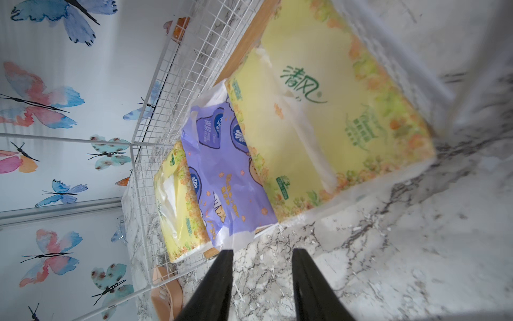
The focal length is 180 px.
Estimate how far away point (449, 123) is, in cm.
10.8
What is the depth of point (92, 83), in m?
0.374
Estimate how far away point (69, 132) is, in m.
0.433
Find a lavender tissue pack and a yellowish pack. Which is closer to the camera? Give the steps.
Lavender tissue pack: at (236, 209), depth ≈ 12.9 cm
Yellowish pack: at (335, 133), depth ≈ 9.5 cm
Comparison: 9.5 < 12.9
Closer: yellowish pack
